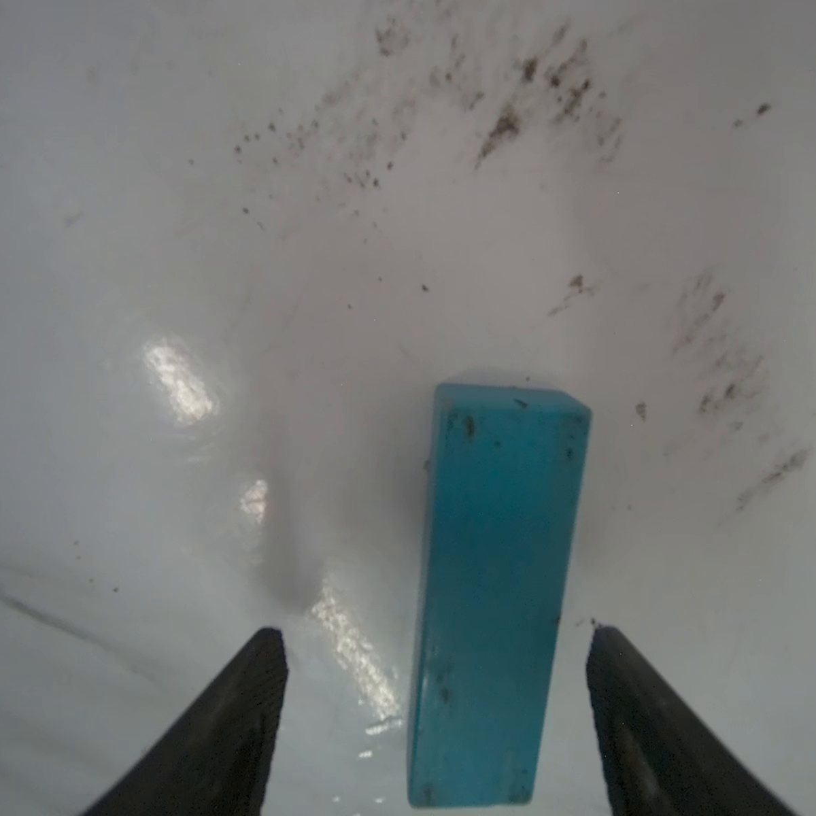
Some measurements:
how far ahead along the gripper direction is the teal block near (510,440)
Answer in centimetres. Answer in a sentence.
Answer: The gripper's remaining advance to be level with the teal block is 1.1 centimetres.
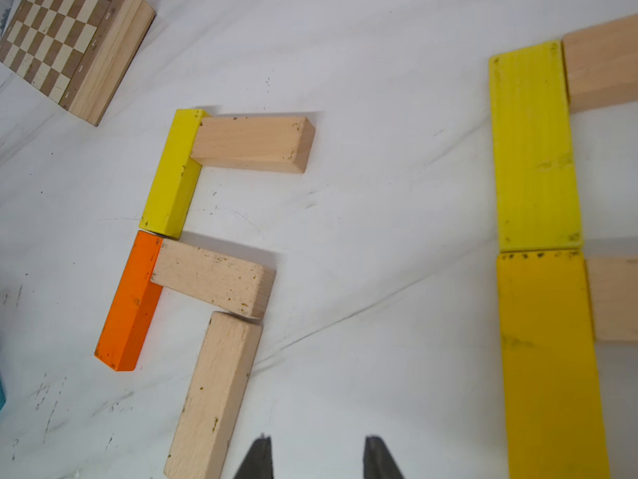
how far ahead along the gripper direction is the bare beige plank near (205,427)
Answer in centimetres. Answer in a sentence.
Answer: The gripper's remaining advance to be level with the bare beige plank near (205,427) is 7.1 centimetres.
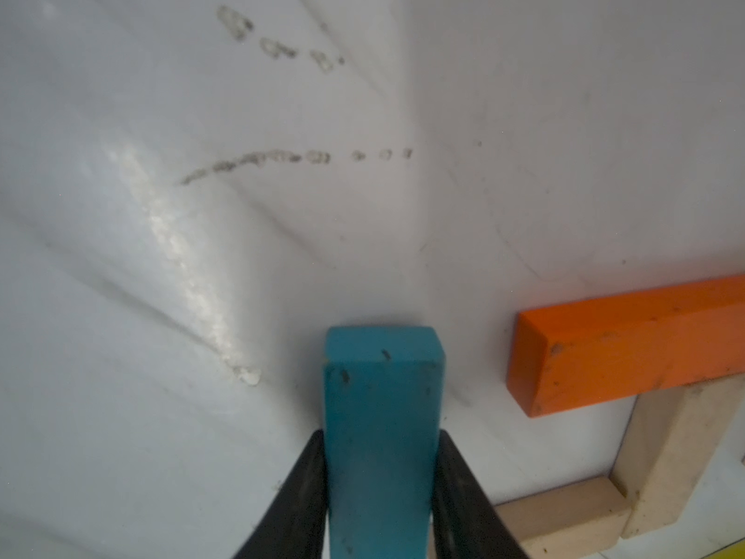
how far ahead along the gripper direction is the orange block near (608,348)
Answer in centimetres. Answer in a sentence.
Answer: The gripper's remaining advance to be level with the orange block near (608,348) is 0.7 centimetres.
